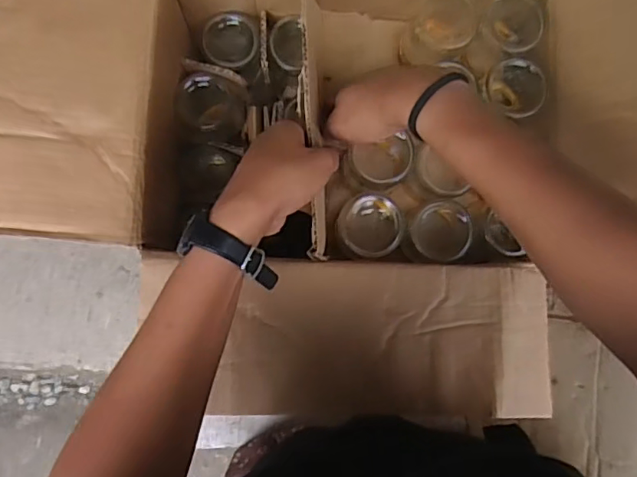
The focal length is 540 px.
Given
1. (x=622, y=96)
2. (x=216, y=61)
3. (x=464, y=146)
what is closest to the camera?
(x=464, y=146)

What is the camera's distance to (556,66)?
1.549ft

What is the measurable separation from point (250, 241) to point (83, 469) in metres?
0.158

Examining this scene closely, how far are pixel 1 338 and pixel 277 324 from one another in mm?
1211

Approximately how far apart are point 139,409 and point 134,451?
0.023 m

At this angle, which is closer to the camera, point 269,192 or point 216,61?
point 269,192

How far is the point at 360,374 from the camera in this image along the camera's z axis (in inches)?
17.78

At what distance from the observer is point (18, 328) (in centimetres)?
137.9

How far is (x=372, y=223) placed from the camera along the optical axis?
464 millimetres

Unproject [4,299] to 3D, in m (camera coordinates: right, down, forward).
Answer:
(-0.772, 0.153, 1.386)

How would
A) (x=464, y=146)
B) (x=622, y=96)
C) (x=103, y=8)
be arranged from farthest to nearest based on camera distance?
(x=103, y=8) → (x=622, y=96) → (x=464, y=146)

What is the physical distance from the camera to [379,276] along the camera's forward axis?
45.4 cm

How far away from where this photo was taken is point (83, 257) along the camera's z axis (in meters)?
1.375

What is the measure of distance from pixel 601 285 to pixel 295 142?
227 millimetres

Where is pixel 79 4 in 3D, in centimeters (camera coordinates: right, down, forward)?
(-19.7, -19.4, 46.7)

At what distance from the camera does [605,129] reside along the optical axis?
424mm

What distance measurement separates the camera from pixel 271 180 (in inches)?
14.06

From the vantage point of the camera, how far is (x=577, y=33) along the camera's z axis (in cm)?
45.4

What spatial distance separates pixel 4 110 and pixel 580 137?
1.525ft

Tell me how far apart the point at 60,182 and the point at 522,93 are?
403 millimetres

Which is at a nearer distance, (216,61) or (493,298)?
(493,298)

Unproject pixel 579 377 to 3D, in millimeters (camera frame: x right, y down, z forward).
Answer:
(271, 145, 537)
